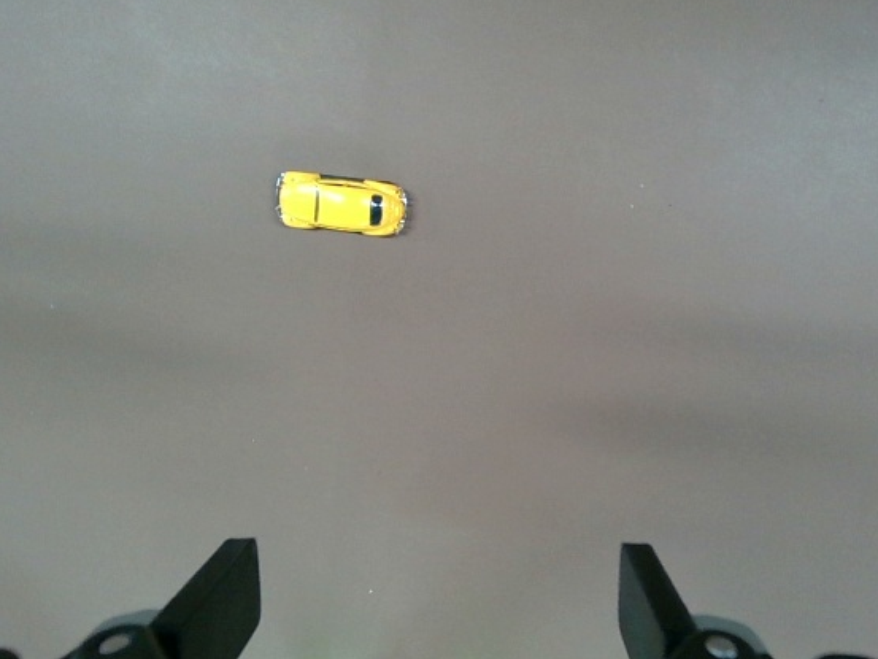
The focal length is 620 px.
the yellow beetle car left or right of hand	left
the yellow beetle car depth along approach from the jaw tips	36.6 cm
